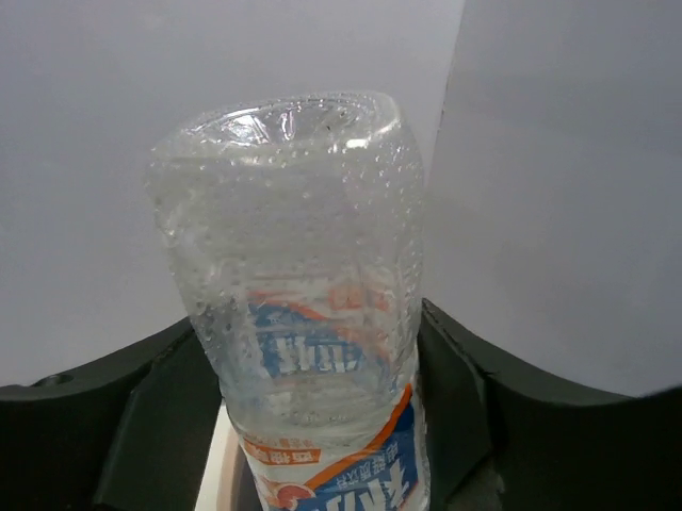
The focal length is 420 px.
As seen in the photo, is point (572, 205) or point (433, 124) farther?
point (433, 124)

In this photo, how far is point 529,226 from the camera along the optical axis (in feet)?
1.580

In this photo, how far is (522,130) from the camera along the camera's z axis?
493mm

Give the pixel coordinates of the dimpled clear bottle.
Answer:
(305, 266)

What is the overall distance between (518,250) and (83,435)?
19.87 inches

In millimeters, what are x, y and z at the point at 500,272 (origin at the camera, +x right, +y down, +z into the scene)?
(202, 13, 529)

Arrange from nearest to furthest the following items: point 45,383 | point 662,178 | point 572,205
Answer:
point 45,383 < point 662,178 < point 572,205

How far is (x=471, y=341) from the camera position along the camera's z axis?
10.4 cm

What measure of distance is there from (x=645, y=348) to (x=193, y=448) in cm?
38.8

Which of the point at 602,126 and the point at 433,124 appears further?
the point at 433,124

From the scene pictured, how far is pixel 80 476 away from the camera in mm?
64

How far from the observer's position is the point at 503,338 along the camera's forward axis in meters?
0.523

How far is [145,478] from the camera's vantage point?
0.082m

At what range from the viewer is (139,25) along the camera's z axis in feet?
1.592

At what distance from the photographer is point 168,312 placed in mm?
653

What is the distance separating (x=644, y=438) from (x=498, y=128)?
1.826 ft

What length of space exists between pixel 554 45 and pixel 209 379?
50.6 cm

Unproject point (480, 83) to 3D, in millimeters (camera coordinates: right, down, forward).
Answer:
(190, -245, 569)
